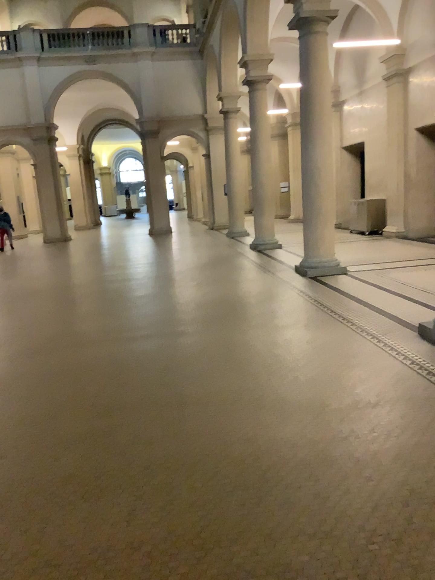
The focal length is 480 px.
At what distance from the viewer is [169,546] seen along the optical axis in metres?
2.18

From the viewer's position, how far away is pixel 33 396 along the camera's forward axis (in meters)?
3.95

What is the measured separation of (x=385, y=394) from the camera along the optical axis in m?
3.54

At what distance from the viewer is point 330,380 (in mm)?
3855

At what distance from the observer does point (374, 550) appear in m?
2.07

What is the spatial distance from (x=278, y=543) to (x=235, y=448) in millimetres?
842

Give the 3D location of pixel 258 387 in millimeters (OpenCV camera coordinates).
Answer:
(332, 825, 3836)

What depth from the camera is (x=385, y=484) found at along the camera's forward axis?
8.24 feet

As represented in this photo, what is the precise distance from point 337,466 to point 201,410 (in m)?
1.13

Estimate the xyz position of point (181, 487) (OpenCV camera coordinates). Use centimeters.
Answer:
(-19, 110, 260)

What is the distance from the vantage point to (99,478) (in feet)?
8.97

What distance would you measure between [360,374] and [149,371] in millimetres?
1823

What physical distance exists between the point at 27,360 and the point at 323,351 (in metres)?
2.92

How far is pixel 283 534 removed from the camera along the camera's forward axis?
2199 mm

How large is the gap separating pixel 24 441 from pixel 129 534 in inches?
50.8

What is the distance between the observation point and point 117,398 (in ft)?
12.5

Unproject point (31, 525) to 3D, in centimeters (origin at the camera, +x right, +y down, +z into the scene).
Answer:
(-90, 118, 236)
